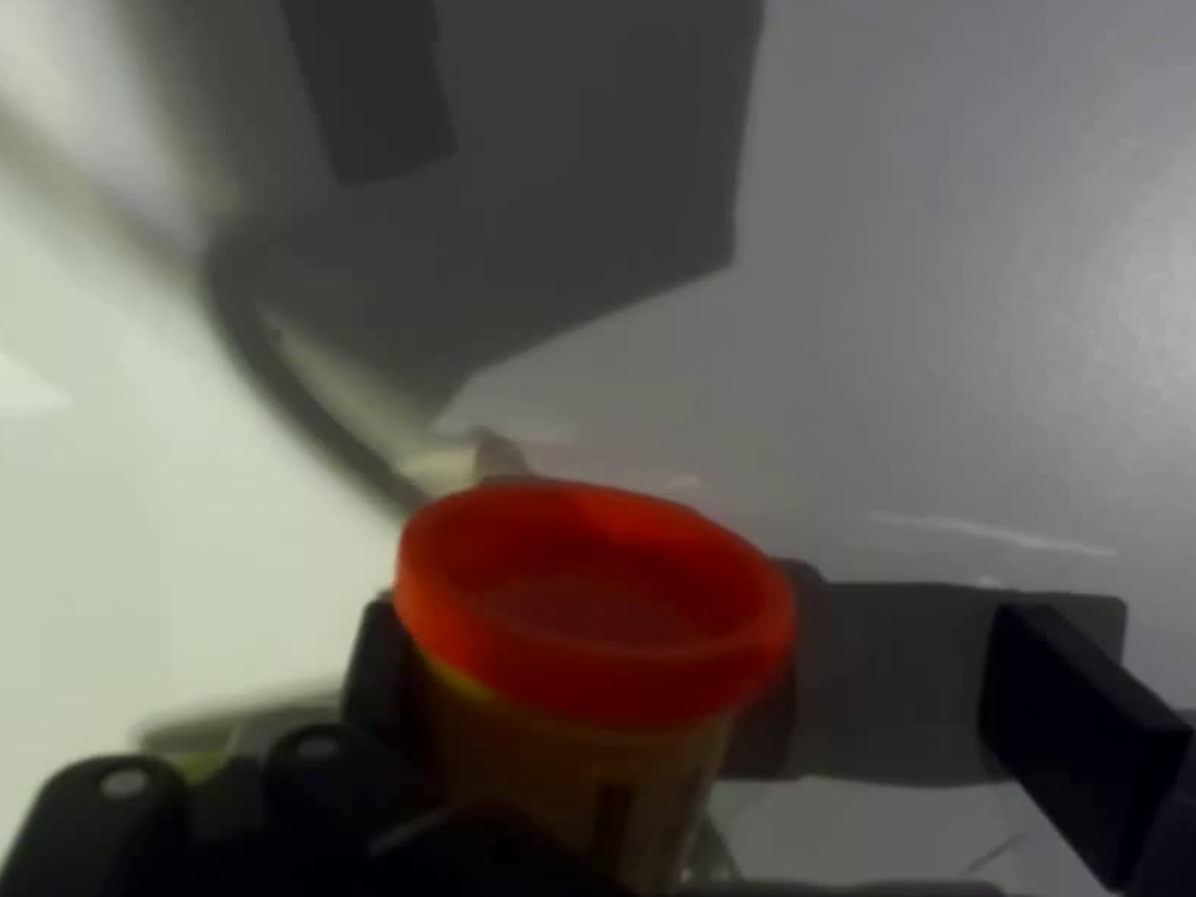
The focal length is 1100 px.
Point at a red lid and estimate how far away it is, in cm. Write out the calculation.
Location: (593, 607)
Edge pixels: (397, 561), (787, 646)
Apparent size = sqrt((787 - 397)**2 + (646 - 561)**2) = 399 px
Physical size ~ 5.0 cm
Distance = focal length * physical size / apparent size = 1100 * 5.0 / 399 = 13.8 cm
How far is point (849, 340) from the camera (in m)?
0.16
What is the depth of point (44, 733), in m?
0.19
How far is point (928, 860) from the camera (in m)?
0.17
